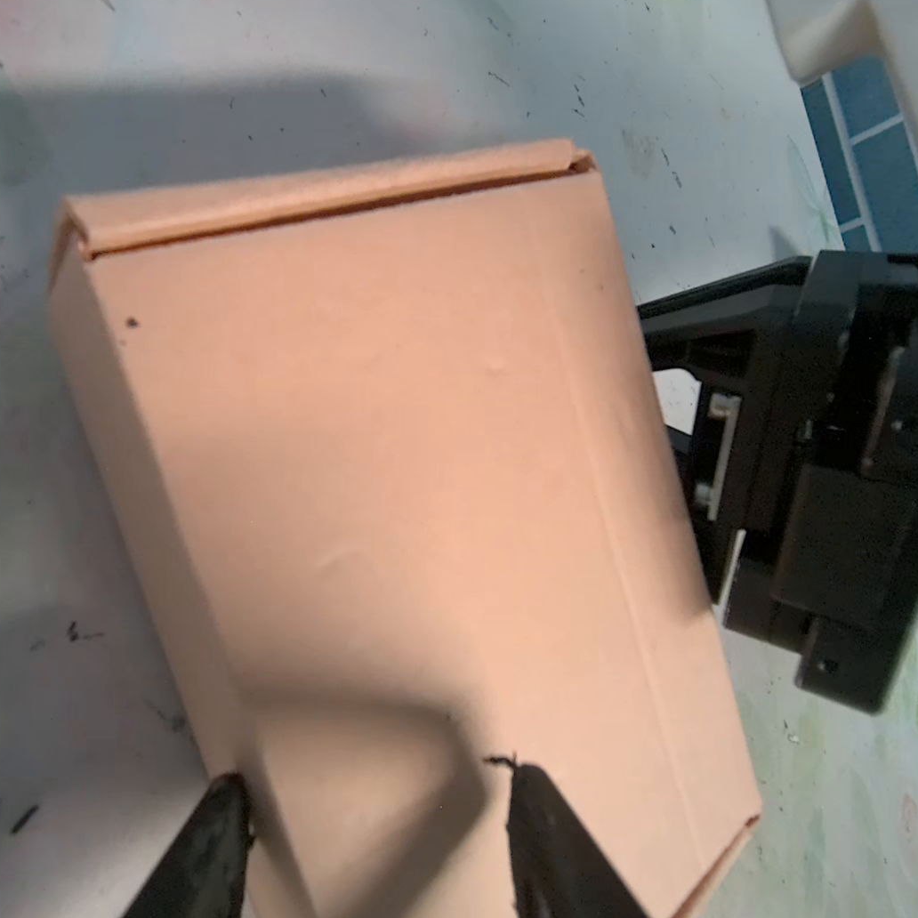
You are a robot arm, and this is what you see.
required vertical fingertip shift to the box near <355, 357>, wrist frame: Up by 5.6 cm.
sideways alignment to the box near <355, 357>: Left by 0.2 cm.
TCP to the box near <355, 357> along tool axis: 3.2 cm.
